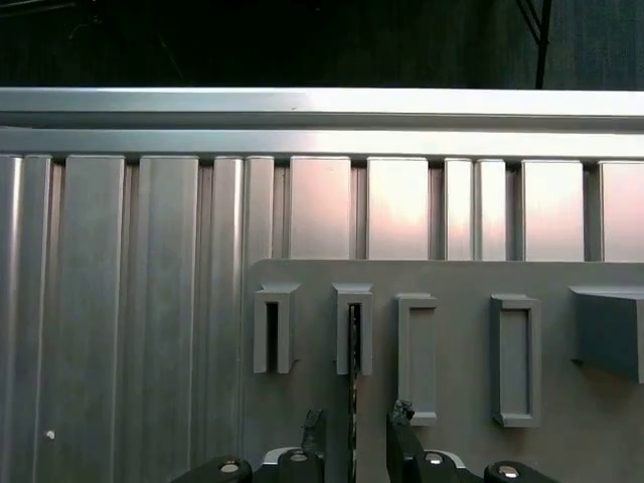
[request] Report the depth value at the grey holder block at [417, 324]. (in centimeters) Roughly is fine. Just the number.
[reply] 19
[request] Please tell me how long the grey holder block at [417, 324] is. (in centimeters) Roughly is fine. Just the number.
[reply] 6
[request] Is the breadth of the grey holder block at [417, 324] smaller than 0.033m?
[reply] Yes
